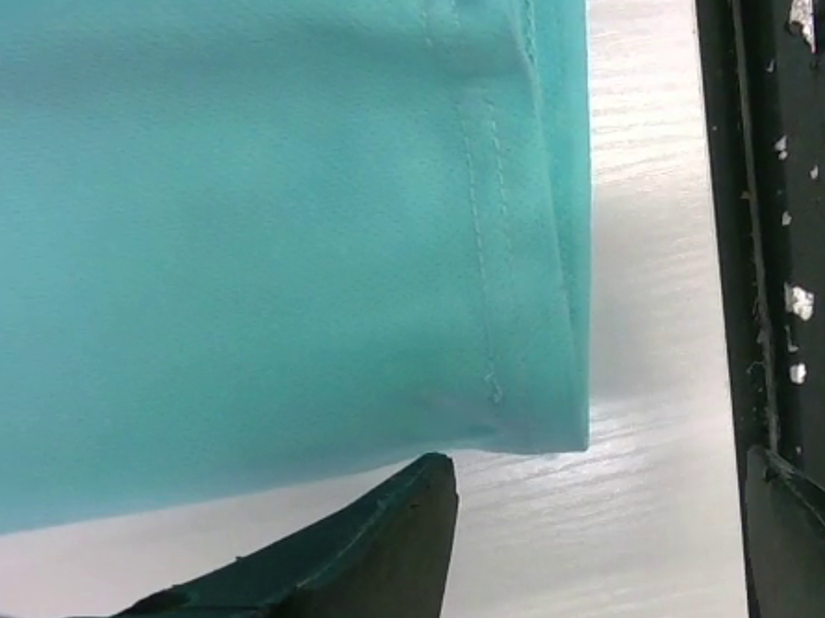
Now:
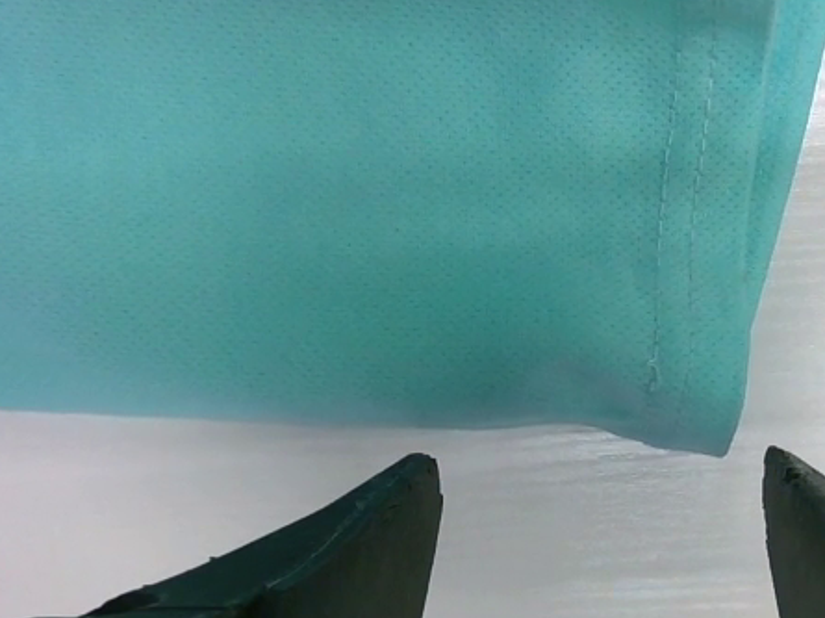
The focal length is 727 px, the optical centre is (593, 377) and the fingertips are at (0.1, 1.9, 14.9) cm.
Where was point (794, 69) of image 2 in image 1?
[567, 100]
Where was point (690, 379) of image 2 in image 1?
[528, 385]
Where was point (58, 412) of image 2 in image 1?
out of view
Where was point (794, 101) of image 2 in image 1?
[574, 127]
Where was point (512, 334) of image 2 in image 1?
[367, 378]
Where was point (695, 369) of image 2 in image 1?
[530, 375]
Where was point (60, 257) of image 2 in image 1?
out of view
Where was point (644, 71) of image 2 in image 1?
[433, 125]
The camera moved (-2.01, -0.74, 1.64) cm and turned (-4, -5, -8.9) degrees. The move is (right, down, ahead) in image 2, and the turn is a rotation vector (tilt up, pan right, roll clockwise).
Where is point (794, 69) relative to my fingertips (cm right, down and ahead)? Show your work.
Same point in image 1: (567, 100)
Lens distortion: small
Corrected for the turn = (567, 100) rotated by (4, 5, 8.9) degrees = (679, 44)
Shift in x = 679 - 794 = -115 px
Pixels from centre = 679 - 593 = 86 px
Depth = (focal length × move right - pixels from centre × move ahead) / shift = (727 × (-2.01) - 86 × 1.64) / (-115) = (-1461.27 - 141.04) / (-115) = -1602.31 / (-115) = 13.9 cm
Right of the camera = (x - centre x) × depth / focal length = (794 - 593) × 13.9 / 727 = 3.8 cm
Down from the camera = (y - centre y) × depth / focal length = (69 - 377) × 13.9 / 727 = -5.9 cm
Offset = (right, down, depth) - fingertips = (3.8, -5.9, 13.9) - (0.1, 1.9, 14.9) = (3.7, -7.8, -1.0) cm
Would closing now pinch that exact spot? no
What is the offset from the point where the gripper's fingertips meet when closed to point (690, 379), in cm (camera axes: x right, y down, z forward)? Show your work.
Same point in image 1: (528, 385)
Lens distortion: small
Corrected for the turn = (528, 385) rotated by (4, 5, 8.9) degrees = (595, 329)
Shift in x = 595 - 690 = -95 px
Pixels from centre = 595 - 593 = 2 px
Depth = (focal length × move right - pixels from centre × move ahead) / shift = (727 × (-2.01) - 2 × 1.64) / (-95) = (-1461.27 - 3.28) / (-95) = -1464.55 / (-95) = 15.4 cm
Right of the camera = (x - centre x) × depth / focal length = (690 - 593) × 15.4 / 727 = 2.1 cm
Down from the camera = (y - centre y) × depth / focal length = (379 - 377) × 15.4 / 727 = 0.0 cm
Offset = (right, down, depth) - fingertips = (2.1, 0.0, 15.4) - (0.1, 1.9, 14.9) = (2.0, -1.9, 0.5) cm
Would closing now pinch that exact spot? no
